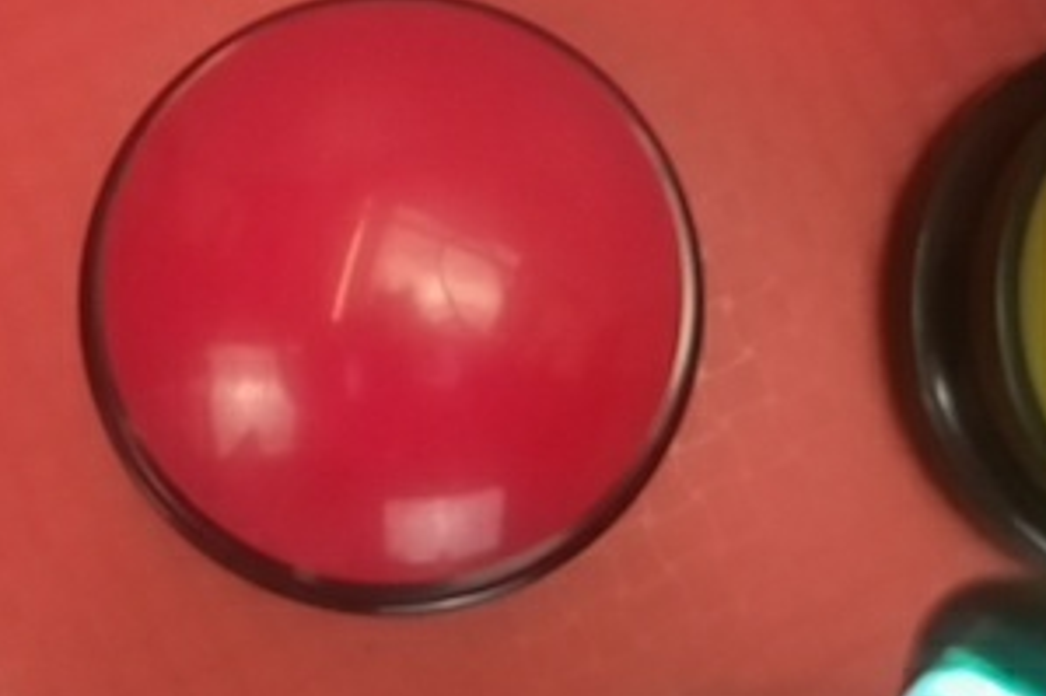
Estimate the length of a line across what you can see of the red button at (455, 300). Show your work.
True size ≈ 7.6 cm
Opposite edges: (85, 300), (694, 300)
Size in pixels = 694 − 85 = 609 px
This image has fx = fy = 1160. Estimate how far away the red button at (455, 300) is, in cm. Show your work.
Depth = focal length × true size ÷ size in pixels = 1160 × 7.6 ÷ 609 = 14.5 cm
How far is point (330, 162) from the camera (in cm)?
13.7
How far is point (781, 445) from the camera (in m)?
0.176
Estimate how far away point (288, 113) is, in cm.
13.8
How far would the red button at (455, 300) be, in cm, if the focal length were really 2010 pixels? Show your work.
Depth = focal length × true size ÷ size in pixels = 2010 × 7.6 ÷ 609 = 25.1 cm
